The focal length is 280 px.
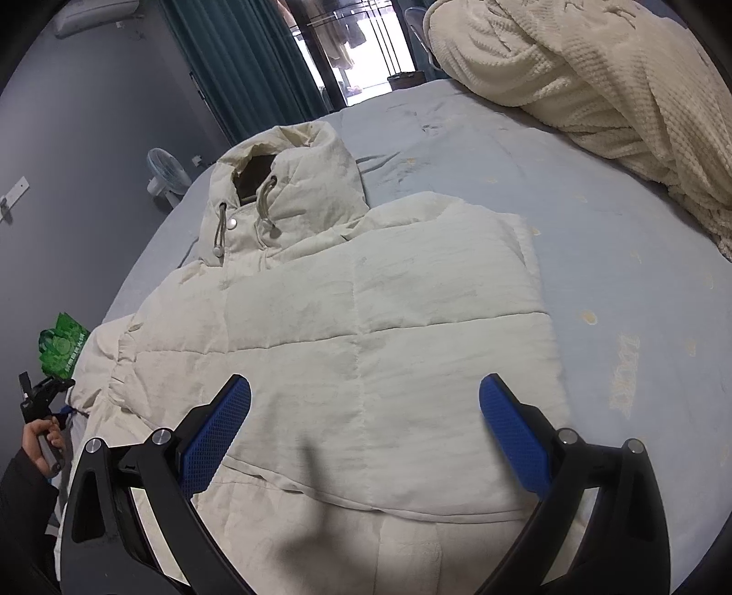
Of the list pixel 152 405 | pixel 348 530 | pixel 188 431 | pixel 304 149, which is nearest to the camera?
pixel 188 431

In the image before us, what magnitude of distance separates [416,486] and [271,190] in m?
0.306

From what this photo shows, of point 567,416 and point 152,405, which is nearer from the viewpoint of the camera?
point 567,416

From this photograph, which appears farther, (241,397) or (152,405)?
(152,405)

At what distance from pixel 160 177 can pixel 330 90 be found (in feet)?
5.080

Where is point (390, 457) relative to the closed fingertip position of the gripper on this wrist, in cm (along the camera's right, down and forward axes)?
(1.1, 4.1, -0.6)

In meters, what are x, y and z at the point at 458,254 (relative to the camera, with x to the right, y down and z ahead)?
(0.061, -0.030, 0.179)

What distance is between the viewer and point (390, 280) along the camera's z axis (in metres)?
0.186

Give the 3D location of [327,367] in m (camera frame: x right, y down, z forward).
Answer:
(-0.024, 0.041, 0.167)

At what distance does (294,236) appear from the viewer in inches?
11.41

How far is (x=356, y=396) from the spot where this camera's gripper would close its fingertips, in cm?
2.6

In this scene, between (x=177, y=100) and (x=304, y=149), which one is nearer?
(x=304, y=149)

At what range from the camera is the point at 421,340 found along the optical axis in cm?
15.4

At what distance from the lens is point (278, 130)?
43.8 centimetres

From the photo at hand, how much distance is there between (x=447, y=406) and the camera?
0.127 m

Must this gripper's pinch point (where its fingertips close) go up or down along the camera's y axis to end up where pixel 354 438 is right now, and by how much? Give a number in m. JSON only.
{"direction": "down", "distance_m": 0.036}

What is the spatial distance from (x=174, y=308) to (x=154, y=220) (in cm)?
179.1

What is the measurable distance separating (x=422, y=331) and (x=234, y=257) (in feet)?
0.845

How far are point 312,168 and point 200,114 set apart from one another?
8.608 feet

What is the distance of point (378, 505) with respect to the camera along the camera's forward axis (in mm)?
116

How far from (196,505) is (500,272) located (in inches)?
10.95

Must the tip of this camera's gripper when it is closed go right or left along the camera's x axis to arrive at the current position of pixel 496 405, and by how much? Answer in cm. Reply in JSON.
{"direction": "right", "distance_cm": 4.9}

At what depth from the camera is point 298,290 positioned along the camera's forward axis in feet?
0.705

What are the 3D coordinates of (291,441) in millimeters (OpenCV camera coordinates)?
(-45, 84, 148)

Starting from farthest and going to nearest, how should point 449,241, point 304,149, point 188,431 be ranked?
point 304,149
point 449,241
point 188,431

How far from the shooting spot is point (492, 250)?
0.175 m

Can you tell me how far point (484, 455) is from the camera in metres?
0.107
